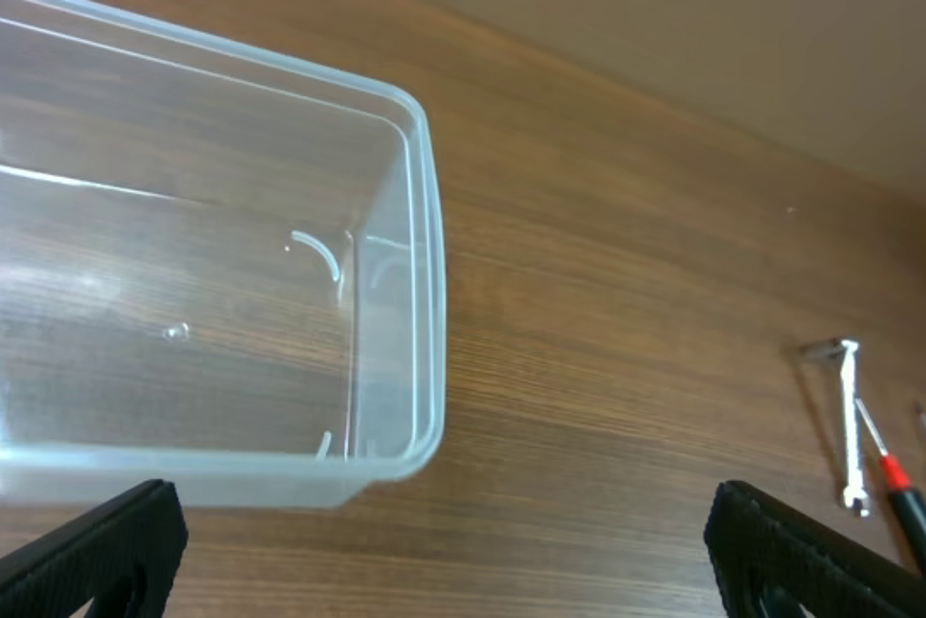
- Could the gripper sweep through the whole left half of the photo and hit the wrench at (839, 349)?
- No
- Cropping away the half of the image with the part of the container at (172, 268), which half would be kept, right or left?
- Right
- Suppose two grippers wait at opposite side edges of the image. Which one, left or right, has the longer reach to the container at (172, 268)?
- Right
